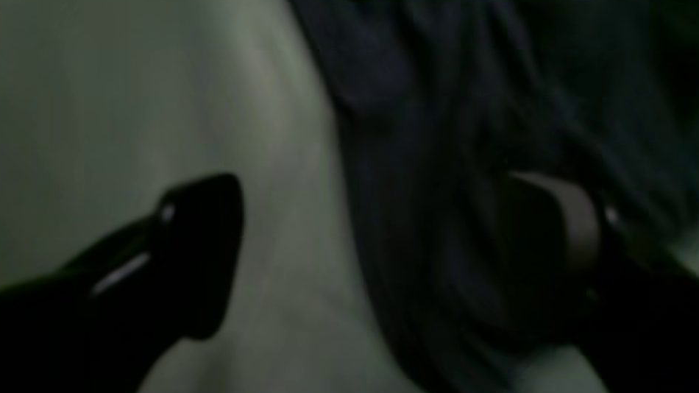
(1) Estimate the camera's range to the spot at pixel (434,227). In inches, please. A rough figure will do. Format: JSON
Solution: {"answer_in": 8}
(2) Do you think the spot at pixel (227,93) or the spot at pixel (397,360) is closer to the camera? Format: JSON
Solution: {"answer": "spot at pixel (397,360)"}
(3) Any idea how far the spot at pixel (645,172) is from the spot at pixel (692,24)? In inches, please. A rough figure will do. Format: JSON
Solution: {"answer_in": 4}
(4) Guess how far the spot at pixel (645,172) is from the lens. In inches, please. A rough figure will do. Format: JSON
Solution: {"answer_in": 8}
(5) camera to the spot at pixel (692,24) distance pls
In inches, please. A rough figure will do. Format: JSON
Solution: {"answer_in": 9}
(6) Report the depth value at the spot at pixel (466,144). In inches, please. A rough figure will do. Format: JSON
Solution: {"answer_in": 8}
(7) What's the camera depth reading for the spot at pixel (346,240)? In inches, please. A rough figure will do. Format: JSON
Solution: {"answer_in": 8}
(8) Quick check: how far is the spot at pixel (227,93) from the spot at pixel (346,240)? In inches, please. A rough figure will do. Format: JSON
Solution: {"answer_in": 4}
